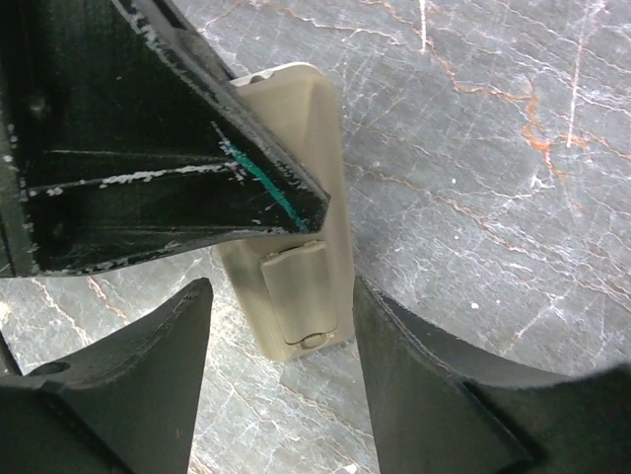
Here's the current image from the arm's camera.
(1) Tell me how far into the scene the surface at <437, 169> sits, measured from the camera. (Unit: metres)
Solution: About 0.224 metres.
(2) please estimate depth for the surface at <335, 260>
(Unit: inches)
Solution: About 6.2 inches.
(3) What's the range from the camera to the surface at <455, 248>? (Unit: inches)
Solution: About 8.5 inches.
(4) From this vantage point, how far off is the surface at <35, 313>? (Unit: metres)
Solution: About 0.235 metres.
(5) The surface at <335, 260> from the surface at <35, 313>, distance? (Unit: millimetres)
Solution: About 190 millimetres.
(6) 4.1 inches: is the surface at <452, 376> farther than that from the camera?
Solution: No.
